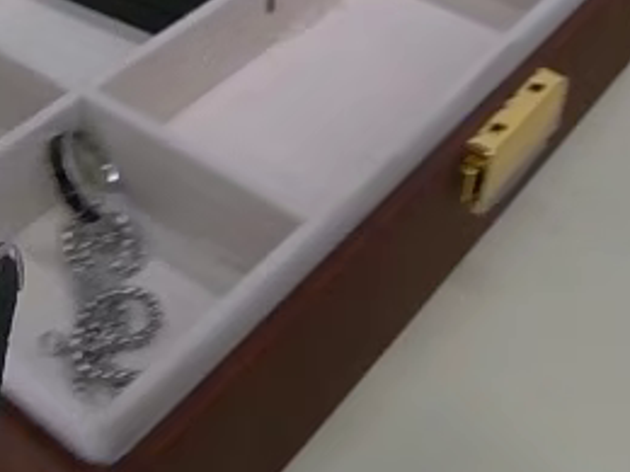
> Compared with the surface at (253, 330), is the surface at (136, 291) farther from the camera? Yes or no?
Yes
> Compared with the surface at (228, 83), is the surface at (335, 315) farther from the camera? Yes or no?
No
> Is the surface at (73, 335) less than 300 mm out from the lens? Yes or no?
Yes
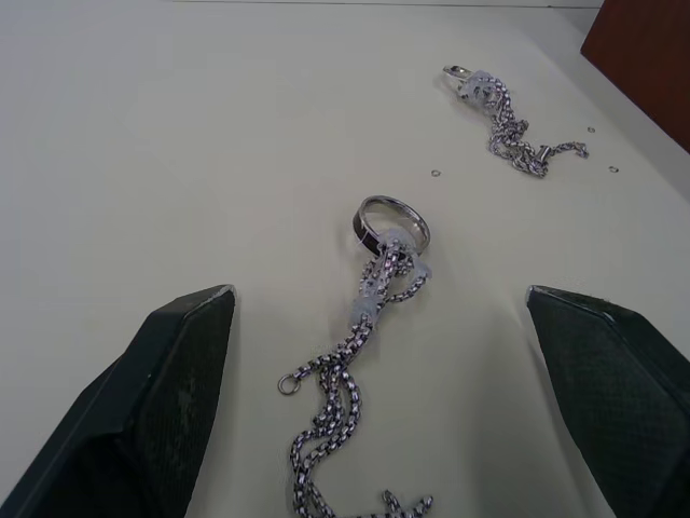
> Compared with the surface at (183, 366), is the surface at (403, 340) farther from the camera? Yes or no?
Yes
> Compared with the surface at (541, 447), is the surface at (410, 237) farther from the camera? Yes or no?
Yes
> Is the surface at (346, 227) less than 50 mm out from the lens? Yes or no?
No
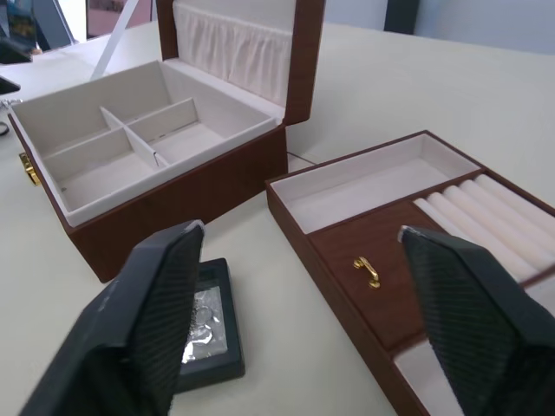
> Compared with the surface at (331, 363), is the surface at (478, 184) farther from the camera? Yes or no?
Yes
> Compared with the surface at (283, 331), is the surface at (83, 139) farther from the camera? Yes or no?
Yes
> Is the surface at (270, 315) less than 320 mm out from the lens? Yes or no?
Yes
